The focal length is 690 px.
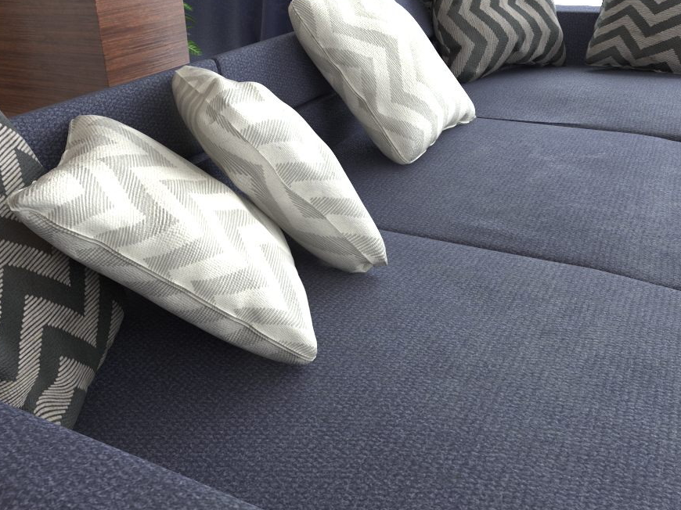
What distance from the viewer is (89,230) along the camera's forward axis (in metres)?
0.75

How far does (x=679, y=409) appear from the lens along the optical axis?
0.86 metres

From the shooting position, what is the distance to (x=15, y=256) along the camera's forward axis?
759 mm

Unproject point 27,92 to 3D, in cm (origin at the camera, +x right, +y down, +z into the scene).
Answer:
(-120, -62, 259)

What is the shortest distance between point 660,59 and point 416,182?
1312 mm

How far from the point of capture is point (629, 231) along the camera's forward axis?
1299 mm

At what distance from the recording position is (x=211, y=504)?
1.57 feet

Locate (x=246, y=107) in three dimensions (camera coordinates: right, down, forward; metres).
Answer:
(-0.13, -0.21, 0.98)

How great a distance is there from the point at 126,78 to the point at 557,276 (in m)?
1.85

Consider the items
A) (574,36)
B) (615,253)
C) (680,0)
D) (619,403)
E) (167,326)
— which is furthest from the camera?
(574,36)

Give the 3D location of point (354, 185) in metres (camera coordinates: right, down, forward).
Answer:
(0.03, -0.16, 1.54)

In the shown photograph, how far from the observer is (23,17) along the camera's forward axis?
7.97 feet

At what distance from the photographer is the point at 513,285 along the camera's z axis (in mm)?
1124

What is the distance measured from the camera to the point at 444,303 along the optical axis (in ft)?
3.53

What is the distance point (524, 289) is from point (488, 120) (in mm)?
984

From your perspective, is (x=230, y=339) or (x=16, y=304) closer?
(x=16, y=304)

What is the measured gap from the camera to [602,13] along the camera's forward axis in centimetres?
244

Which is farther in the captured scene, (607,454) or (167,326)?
(167,326)

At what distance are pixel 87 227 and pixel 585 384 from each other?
631 millimetres

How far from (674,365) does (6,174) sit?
886 millimetres

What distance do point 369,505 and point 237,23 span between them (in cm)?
361

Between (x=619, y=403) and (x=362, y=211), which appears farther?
(x=362, y=211)

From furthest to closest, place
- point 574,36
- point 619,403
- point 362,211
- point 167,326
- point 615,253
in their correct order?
1. point 574,36
2. point 615,253
3. point 362,211
4. point 167,326
5. point 619,403
